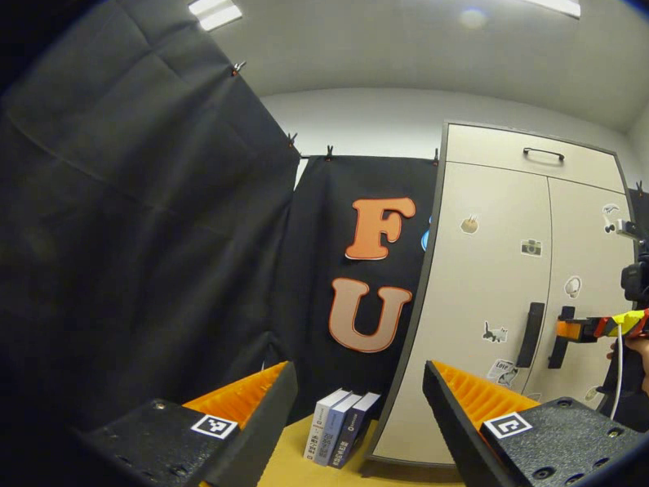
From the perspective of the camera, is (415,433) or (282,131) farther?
(282,131)

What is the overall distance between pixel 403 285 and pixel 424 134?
4.311ft

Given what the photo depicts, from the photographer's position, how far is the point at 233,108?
0.72 meters

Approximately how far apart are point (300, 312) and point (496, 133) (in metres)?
1.06

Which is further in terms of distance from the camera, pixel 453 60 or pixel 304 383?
pixel 453 60

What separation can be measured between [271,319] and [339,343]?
12.27 inches

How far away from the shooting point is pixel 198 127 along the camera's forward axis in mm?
608

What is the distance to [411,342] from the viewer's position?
456 millimetres

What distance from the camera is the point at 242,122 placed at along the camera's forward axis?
2.585ft

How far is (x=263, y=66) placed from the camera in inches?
75.72

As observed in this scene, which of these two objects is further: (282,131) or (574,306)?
(282,131)

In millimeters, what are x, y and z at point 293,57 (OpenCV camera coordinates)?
(-353, -1849, 1751)

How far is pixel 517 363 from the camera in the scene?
33.6 cm

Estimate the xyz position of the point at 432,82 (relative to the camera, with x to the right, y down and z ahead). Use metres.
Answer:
(0.848, -1.538, 1.661)

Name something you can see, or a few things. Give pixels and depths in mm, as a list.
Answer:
- cabinet (495, 291): 419 mm

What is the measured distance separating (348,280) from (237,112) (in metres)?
0.86

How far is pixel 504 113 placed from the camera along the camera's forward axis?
141.7 cm

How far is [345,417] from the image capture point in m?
0.49
